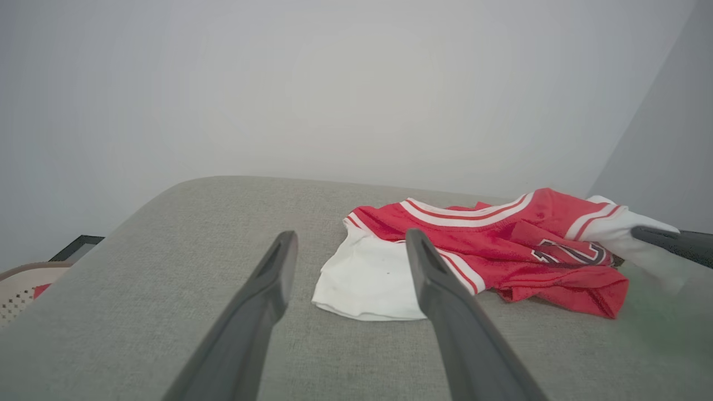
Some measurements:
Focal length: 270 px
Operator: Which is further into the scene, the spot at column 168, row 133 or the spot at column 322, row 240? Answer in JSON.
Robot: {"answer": "spot at column 168, row 133"}
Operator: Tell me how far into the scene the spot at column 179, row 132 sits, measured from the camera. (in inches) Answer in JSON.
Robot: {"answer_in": 23.4}
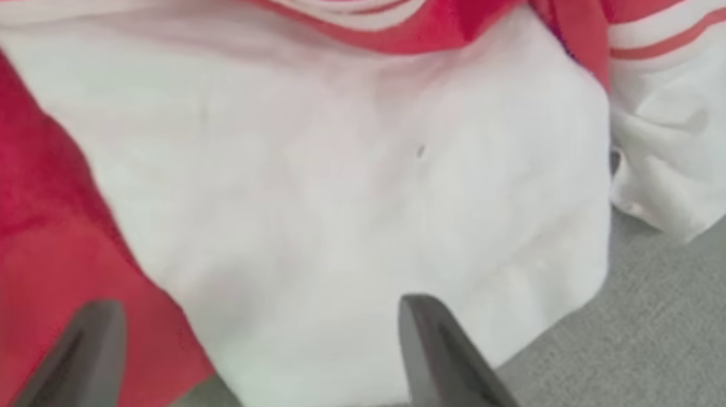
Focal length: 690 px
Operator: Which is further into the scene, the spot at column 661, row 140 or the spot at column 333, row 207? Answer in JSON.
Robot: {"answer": "spot at column 661, row 140"}
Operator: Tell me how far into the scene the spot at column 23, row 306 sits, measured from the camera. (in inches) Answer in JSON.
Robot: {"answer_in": 4.9}
